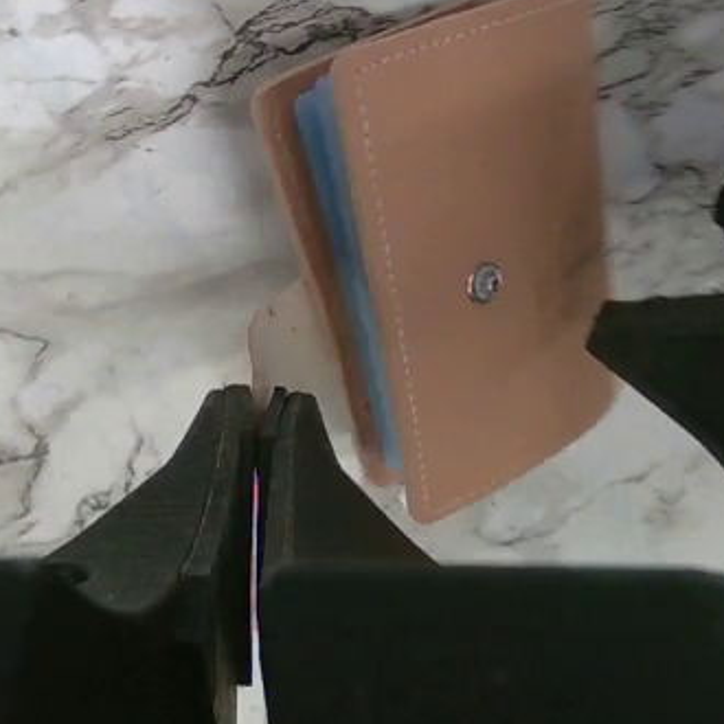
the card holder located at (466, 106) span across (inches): 3
